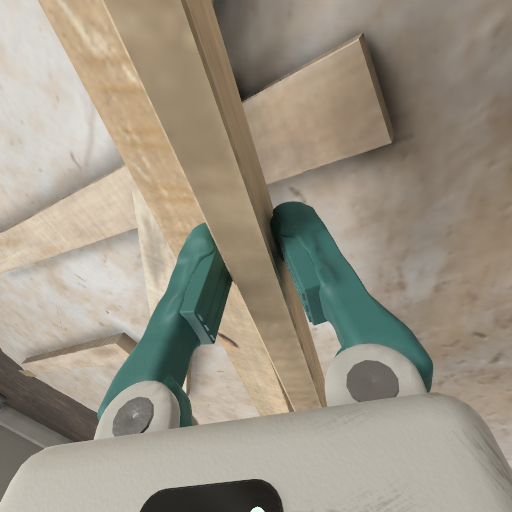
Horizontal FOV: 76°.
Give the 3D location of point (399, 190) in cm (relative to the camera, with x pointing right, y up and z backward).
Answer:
(9.0, 4.1, -20.5)

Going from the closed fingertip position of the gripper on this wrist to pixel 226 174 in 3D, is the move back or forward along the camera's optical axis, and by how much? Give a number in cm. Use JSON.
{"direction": "back", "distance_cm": 4.0}

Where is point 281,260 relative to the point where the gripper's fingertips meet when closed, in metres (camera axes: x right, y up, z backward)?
(0.011, -0.009, -0.004)

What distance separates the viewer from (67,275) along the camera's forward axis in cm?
46.9

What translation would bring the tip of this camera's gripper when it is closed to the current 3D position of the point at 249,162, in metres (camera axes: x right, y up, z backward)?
(-0.001, 0.021, 0.024)

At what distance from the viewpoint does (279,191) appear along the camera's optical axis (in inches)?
9.42

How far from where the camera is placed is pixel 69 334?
64.8 cm

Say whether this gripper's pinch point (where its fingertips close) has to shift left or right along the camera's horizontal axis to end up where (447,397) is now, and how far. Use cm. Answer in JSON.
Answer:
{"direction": "right", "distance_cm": 2.6}

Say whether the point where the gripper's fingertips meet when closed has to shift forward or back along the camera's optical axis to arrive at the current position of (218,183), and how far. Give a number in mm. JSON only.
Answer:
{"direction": "back", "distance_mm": 39}

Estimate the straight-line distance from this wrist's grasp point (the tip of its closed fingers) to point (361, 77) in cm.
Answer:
10.2

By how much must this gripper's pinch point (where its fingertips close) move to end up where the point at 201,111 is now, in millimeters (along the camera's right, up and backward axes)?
(-11, 25, 50)

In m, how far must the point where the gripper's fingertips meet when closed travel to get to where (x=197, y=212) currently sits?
0.107

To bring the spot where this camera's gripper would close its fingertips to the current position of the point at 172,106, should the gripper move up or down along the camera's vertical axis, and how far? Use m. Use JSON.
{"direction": "up", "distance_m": 0.026}

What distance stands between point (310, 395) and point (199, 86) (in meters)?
0.139

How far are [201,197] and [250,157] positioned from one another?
27mm

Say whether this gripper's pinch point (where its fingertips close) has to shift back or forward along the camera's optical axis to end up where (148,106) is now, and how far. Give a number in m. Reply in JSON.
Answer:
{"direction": "forward", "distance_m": 0.051}

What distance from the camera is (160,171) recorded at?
204 millimetres

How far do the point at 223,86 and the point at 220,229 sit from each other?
0.121 ft

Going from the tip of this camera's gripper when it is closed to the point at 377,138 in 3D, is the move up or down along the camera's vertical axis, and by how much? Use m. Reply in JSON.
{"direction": "up", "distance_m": 0.056}

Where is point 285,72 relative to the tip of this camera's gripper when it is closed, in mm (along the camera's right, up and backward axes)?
(17, 96, -62)
